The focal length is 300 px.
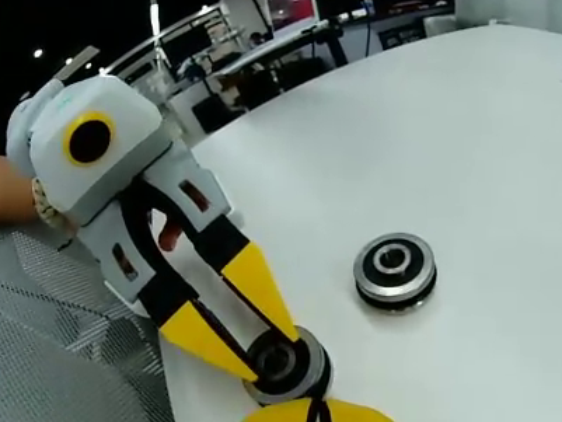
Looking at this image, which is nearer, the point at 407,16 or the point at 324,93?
the point at 324,93

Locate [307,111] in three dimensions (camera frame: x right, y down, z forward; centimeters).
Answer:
(3.5, -14.5, 41.2)

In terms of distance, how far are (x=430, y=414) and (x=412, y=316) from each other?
5.0 centimetres

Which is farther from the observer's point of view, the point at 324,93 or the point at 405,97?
the point at 324,93

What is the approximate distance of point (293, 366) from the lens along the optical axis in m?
0.116

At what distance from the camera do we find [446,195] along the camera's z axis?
0.177 m

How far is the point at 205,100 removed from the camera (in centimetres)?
303.6

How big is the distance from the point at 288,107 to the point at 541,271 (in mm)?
438

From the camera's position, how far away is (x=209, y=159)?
44.2 cm

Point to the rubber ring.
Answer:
(317, 356)

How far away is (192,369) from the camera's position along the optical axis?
0.163 metres

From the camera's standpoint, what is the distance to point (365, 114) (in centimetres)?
32.7

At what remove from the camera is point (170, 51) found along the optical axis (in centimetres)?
258.6

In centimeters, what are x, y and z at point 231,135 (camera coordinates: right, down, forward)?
(-8.4, -12.9, 48.9)

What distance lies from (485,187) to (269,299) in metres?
0.158

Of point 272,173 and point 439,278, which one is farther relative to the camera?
point 272,173

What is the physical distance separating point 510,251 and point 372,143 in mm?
170

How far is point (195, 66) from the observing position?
290.2 cm
